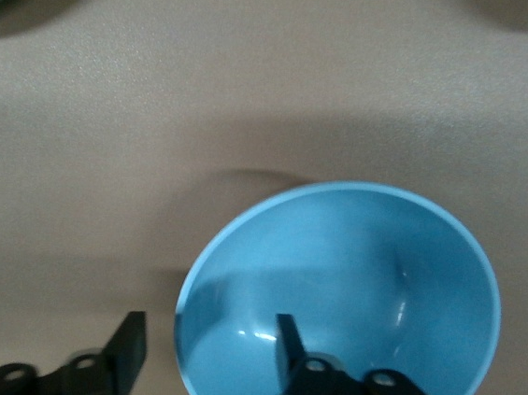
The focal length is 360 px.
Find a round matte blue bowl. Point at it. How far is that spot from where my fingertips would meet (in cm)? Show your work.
Where the fingertips would meet: pixel (210, 343), depth ≈ 16.4 cm
Round matte blue bowl: pixel (384, 281), depth ≈ 19.0 cm
Forward = object depth − fingertip depth = 19.0 − 16.4 = 2.6 cm
Right of the fingertips ≈ 9.0 cm
Down from the fingertips ≈ -2.3 cm
Distance = √(forward² + right² + down²) = √(2.6² + 9.0² + (-2.3)²) = 9.6 cm
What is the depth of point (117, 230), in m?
0.197
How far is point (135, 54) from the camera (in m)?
0.174
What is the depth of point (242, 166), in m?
0.188
